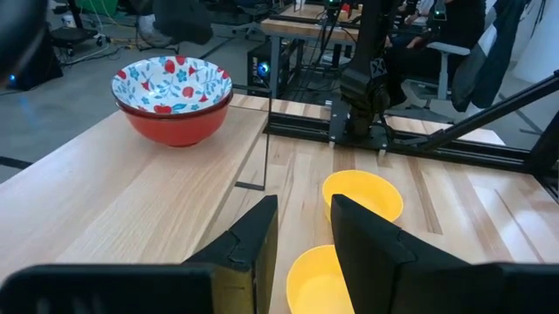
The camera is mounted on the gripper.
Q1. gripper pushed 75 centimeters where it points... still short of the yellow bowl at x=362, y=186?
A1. No

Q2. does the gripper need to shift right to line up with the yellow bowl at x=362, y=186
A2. Yes

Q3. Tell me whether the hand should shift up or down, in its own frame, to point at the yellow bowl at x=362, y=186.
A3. Down

